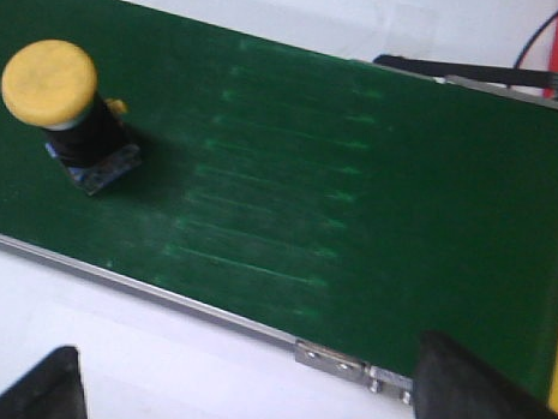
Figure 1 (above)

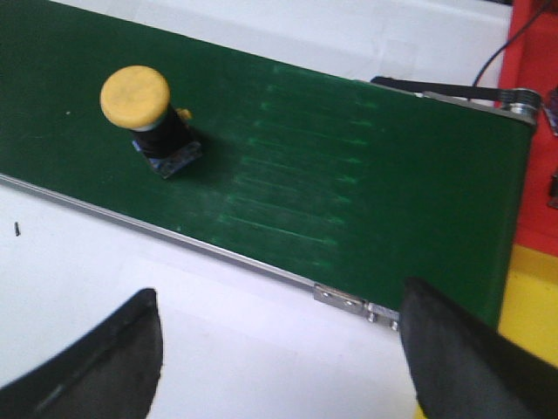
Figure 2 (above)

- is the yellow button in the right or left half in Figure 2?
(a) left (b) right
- a
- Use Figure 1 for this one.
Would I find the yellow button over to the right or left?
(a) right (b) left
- b
